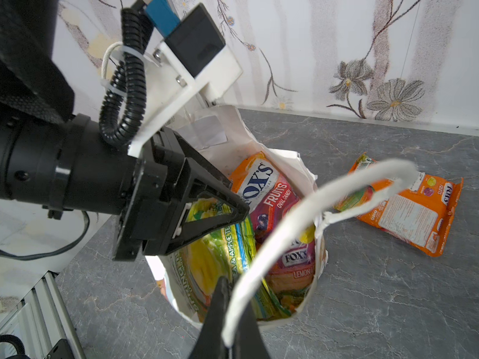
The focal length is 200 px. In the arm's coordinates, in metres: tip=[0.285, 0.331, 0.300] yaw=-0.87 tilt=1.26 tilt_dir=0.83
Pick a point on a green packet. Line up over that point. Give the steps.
Green packet: pixel (221, 255)
Spot straight below the gripper: (303, 350)
Error right in the picture ~ -0.038 m
Error up in the picture ~ 0.051 m
Picture right, in the arm's axes = (cos(yaw), sin(yaw)) = (cos(-0.87), sin(-0.87)) = (0.645, -0.764)
Picture up, in the arm's axes = (-sin(yaw), cos(yaw)) = (0.764, 0.645)
Move = error right * picture right + error up * picture up = -0.038 * (0.645, -0.764) + 0.051 * (0.764, 0.645) = (0.014, 0.062) m
New position = tip + move = (0.285, 0.331) + (0.014, 0.062) = (0.299, 0.393) m
Length of the move = sqrt(0.014**2 + 0.062**2) = 0.064 m
Lined up to begin with (within 0.02 m)? 0.064 >= 0.02, so no
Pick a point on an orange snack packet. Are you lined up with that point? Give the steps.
Orange snack packet: pixel (414, 216)
Spot straight below the gripper: (303, 350)
Error right in the picture ~ 0.210 m
Error up in the picture ~ 0.142 m
Picture right, in the arm's axes = (cos(yaw), sin(yaw)) = (cos(-0.87), sin(-0.87)) = (0.645, -0.764)
Picture up, in the arm's axes = (-sin(yaw), cos(yaw)) = (0.764, 0.645)
Move = error right * picture right + error up * picture up = 0.210 * (0.645, -0.764) + 0.142 * (0.764, 0.645) = (0.244, -0.069) m
New position = tip + move = (0.285, 0.331) + (0.244, -0.069) = (0.529, 0.262) m
Length of the move = sqrt(0.244**2 + (-0.069)**2) = 0.254 m
Lined up (within 0.02 m)? 0.254 >= 0.02, so no
